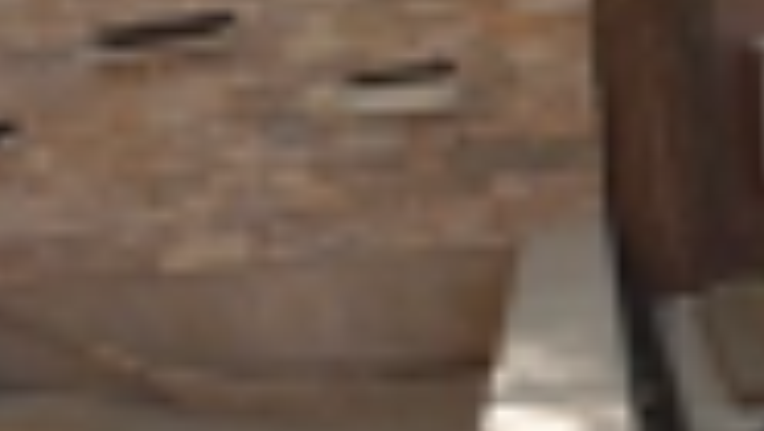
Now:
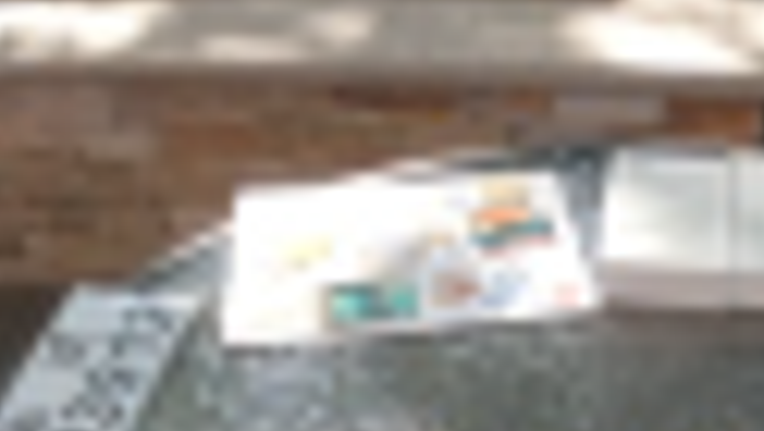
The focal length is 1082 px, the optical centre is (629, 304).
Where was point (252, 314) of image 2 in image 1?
out of view
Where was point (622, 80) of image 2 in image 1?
out of view
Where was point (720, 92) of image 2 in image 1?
out of view
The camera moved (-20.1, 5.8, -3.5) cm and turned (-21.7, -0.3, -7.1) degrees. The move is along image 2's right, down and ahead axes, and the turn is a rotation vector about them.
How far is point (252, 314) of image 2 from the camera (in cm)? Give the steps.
In image 1: out of view, so can't triangulate
Depth ≈ 58.9 cm
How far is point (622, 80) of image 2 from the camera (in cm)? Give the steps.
In image 1: out of view, so can't triangulate
Depth ≈ 144.2 cm
